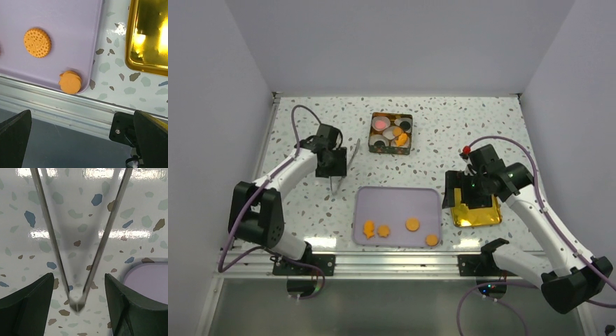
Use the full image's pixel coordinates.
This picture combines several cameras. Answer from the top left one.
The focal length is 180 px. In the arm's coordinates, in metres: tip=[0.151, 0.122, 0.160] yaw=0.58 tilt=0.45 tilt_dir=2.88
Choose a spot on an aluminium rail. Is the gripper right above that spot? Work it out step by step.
Aluminium rail: at (48, 103)
Where the gripper would land: (113, 55)
Gap right in the picture ≈ -0.125 m
Gap up in the picture ≈ -0.118 m
Picture right, in the arm's axes = (cos(yaw), sin(yaw)) = (cos(0.58), sin(0.58)) = (0.836, 0.548)
Picture up, in the arm's axes = (-sin(yaw), cos(yaw)) = (-0.548, 0.836)
Move = gap right × picture right + gap up × picture up = -0.125 × (0.836, 0.548) + (-0.118) × (-0.548, 0.836) = (-0.040, -0.167) m
New position = tip + move = (0.151, 0.122) + (-0.040, -0.167) = (0.111, -0.045) m
Distance to move = √((-0.040)² + (-0.167)²) = 0.172 m
Lined up (within 0.02 m)? 0.172 ≥ 0.02, so no
